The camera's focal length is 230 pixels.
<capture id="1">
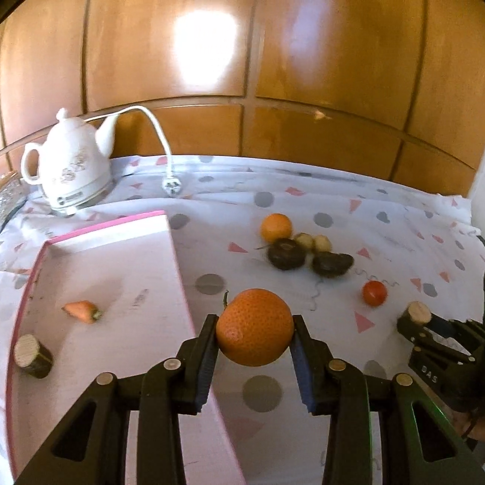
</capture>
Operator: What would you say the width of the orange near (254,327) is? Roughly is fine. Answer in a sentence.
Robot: A grasp on the orange near (254,327) requires a jaw opening of about 35 millimetres.
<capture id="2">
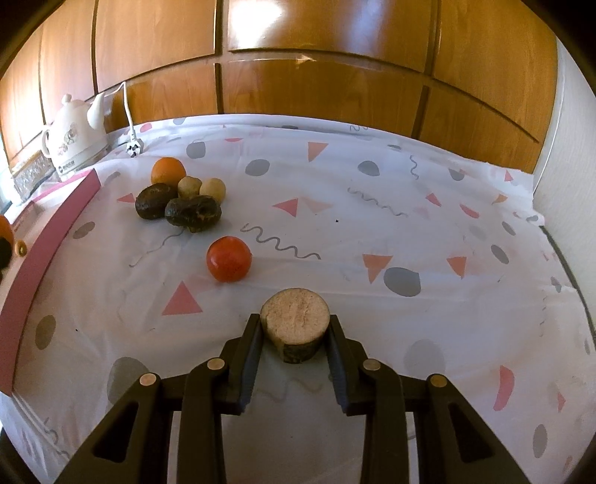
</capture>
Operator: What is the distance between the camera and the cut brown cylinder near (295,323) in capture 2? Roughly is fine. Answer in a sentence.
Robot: From the lens, the cut brown cylinder near (295,323) in capture 2 is about 101 millimetres away.
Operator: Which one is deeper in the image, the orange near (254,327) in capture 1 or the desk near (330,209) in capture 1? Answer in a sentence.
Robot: Between the orange near (254,327) in capture 1 and the desk near (330,209) in capture 1, the one that lies farther from the camera is the desk.
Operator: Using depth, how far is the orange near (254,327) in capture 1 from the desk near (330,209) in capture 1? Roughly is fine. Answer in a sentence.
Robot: A straight line from the orange near (254,327) in capture 1 to the desk near (330,209) in capture 1 would be 315 millimetres long.
